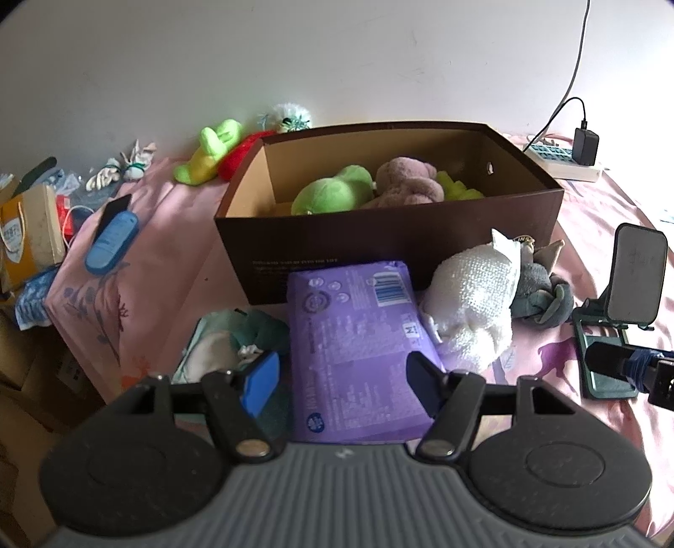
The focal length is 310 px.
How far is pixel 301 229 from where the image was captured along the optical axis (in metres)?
0.237

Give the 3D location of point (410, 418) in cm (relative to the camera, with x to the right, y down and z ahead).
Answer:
(4.0, 8.0, 15.8)

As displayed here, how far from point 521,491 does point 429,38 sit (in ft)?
2.326

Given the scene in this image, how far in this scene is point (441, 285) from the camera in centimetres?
21.2

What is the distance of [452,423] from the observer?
2.67 inches

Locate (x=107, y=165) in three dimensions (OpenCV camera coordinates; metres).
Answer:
(-0.620, -0.294, 0.642)

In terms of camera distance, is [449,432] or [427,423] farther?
[427,423]

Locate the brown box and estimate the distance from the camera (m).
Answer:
(392,249), 0.252 m

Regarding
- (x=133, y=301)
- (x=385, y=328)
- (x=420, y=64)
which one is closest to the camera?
(x=385, y=328)

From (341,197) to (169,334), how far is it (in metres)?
0.239

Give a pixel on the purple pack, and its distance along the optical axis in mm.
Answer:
(358, 337), 199 mm

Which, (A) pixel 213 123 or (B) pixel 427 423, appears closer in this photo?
(B) pixel 427 423

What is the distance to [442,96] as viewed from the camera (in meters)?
0.581

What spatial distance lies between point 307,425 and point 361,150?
34.8 cm

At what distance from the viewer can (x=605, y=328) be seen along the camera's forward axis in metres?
0.232

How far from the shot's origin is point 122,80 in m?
0.537

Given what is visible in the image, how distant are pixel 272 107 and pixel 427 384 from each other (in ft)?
2.229

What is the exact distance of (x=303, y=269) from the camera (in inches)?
10.64

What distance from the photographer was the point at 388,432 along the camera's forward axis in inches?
6.09
